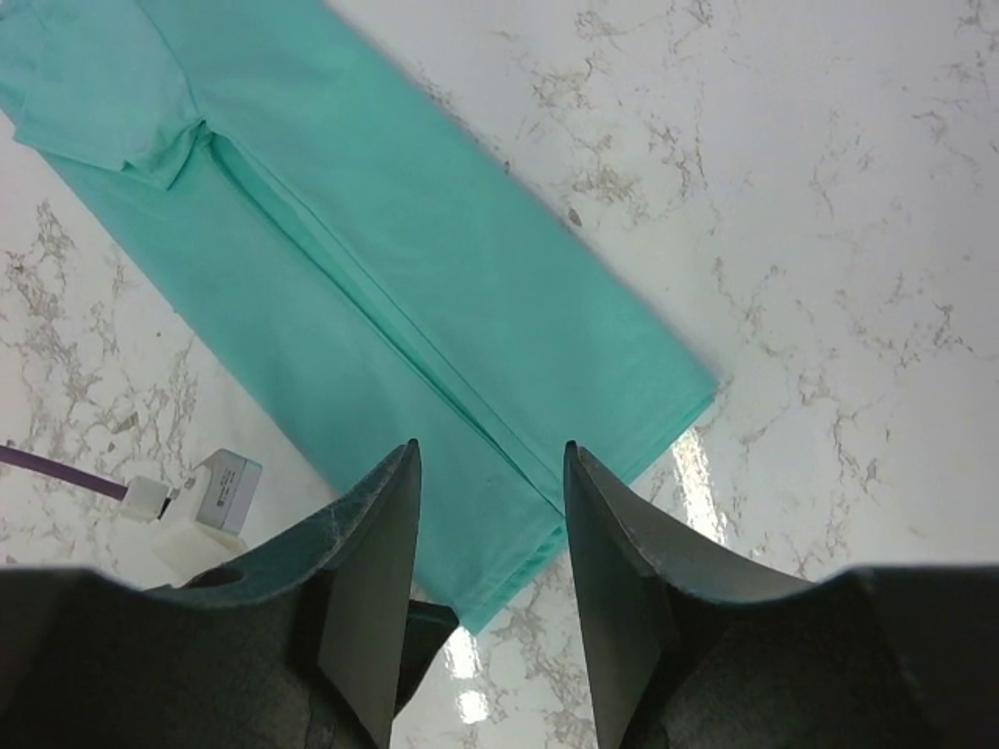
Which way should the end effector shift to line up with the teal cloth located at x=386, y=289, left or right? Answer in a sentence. With respect to the fingers, the teal cloth located at x=386, y=289 is located on the left.
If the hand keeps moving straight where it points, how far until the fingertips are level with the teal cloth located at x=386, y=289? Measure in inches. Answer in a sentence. Along where the gripper points, the separation between its tips and the teal cloth located at x=386, y=289 is 8.9 in.
